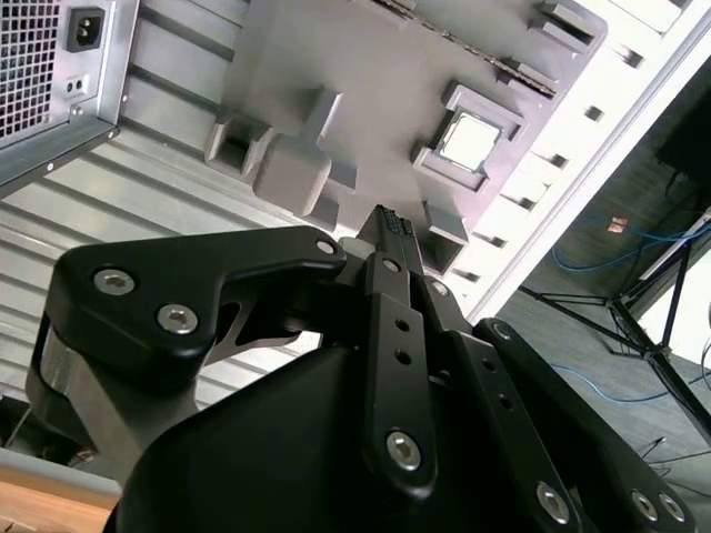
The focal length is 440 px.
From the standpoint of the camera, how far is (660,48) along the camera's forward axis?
0.955 ft

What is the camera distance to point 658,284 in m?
1.258

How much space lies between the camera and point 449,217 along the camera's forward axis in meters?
0.345

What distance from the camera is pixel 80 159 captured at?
346 mm

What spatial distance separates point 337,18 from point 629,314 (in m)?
1.237

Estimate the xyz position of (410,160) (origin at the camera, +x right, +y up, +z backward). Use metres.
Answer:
(0.042, 0.078, -0.331)

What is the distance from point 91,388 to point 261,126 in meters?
0.278

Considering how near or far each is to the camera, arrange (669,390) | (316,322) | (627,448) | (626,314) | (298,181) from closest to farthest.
(627,448)
(316,322)
(298,181)
(669,390)
(626,314)

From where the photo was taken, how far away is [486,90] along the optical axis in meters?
0.303

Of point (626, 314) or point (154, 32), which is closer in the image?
point (154, 32)

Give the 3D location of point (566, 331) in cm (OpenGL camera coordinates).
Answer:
(72.4, -23.2, -149.9)

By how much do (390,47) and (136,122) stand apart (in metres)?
0.197

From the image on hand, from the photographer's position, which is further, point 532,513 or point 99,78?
point 99,78

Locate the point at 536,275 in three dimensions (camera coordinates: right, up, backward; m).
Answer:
(0.580, -0.039, -1.401)

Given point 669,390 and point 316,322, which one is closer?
point 316,322

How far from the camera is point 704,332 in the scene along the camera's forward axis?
4.293 feet

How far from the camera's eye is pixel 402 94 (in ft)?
1.005

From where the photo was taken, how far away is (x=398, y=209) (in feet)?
1.155

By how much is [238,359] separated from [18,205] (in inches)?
9.39

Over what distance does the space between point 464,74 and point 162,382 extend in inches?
11.48

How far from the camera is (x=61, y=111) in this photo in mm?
274

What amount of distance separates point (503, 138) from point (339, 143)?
118 mm

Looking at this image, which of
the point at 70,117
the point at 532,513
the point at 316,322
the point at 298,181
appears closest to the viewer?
the point at 532,513
